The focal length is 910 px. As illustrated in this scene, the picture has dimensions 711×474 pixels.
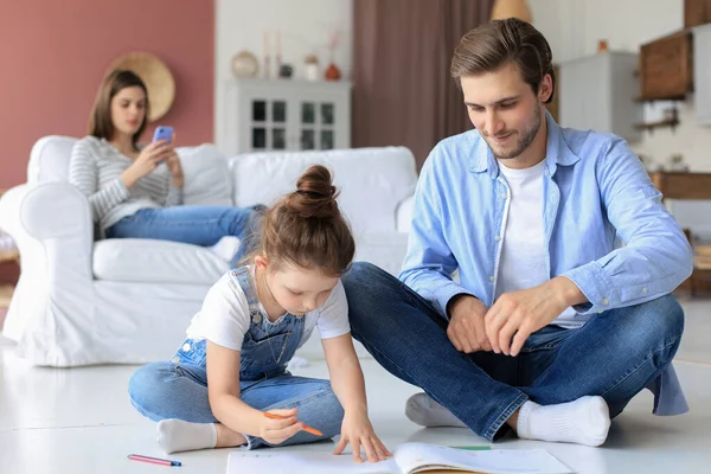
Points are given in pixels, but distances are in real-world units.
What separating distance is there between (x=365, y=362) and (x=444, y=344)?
1289mm

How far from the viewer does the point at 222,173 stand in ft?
12.3

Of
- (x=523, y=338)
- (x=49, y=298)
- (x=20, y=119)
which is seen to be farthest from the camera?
(x=20, y=119)

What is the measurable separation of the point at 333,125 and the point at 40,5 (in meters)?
2.08

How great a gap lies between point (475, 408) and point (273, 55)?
511 centimetres

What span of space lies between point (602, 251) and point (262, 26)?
512 cm

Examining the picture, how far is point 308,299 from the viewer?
4.93ft

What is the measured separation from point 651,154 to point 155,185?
13.2 feet

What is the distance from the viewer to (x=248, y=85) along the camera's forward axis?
242 inches

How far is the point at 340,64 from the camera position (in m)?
6.67

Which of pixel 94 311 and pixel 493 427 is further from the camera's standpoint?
pixel 94 311

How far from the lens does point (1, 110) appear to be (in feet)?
19.3

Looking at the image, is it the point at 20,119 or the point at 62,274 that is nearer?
the point at 62,274

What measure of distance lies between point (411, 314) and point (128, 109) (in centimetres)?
201

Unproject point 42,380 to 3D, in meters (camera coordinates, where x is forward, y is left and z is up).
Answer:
(2.55, 0.88, -0.40)

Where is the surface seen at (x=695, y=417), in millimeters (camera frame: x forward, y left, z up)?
(1991, -742, -395)

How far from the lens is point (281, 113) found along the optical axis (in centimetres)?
624

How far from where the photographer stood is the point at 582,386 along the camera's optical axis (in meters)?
1.68

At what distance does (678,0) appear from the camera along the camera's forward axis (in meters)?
6.01

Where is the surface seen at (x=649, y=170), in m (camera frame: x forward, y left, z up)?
(5.65, -1.83, 0.42)

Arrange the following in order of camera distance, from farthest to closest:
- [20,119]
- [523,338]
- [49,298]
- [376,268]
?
[20,119]
[49,298]
[376,268]
[523,338]

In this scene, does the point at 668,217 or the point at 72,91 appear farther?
the point at 72,91

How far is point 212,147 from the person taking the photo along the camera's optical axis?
3842 mm
